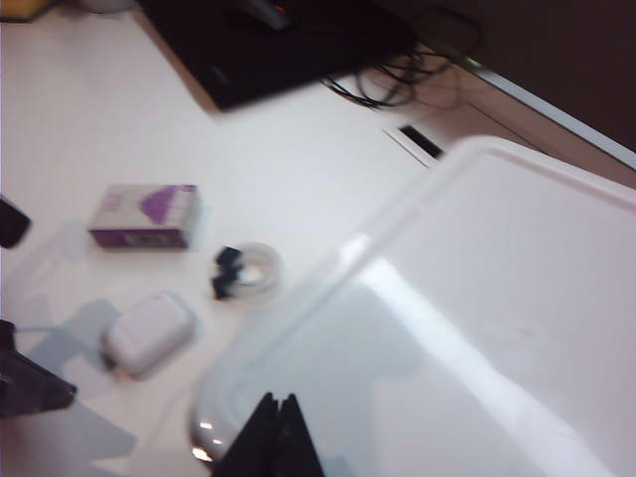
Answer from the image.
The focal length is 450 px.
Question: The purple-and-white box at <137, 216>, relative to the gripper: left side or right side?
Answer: Left.

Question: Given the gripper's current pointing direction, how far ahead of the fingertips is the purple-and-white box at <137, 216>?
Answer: 25.3 cm.

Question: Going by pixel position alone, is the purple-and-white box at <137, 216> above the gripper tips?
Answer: Yes.

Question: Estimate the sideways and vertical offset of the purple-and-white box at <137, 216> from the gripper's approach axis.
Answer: Left 14.6 cm and down 9.4 cm.

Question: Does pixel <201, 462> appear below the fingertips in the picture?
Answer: Yes.

